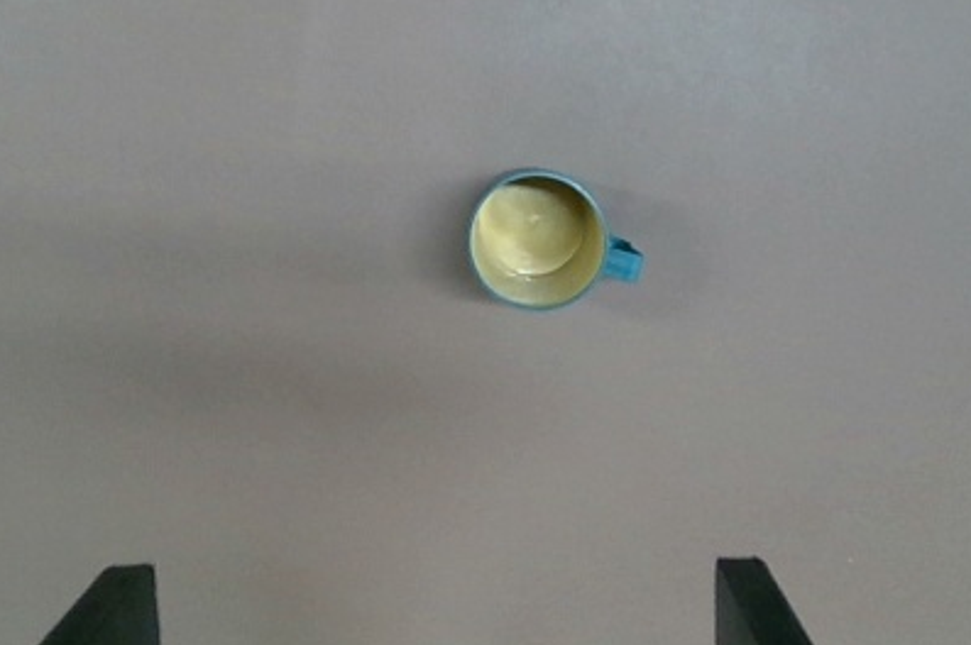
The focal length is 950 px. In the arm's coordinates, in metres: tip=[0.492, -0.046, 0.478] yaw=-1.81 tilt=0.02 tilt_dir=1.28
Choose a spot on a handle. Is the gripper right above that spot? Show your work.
Handle: at (627, 260)
Where the gripper would land: (491, 241)
Gap right in the picture ≈ 0.087 m
Gap up in the picture ≈ -0.009 m
Picture right, in the arm's axes = (cos(yaw), sin(yaw)) = (cos(-1.81), sin(-1.81)) = (-0.237, -0.972)
Picture up, in the arm's axes = (-sin(yaw), cos(yaw)) = (0.972, -0.237)
Move = gap right × picture right + gap up × picture up = 0.087 × (-0.237, -0.972) + (-0.009) × (0.972, -0.237) = (-0.029, -0.082) m
Goal = tip + move = (0.492, -0.046) + (-0.029, -0.082) = (0.463, -0.128) m
Length of the move = √((-0.029)² + (-0.082)²) = 0.087 m
Lined up (within 0.02 m)? 0.087 ≥ 0.02, so no
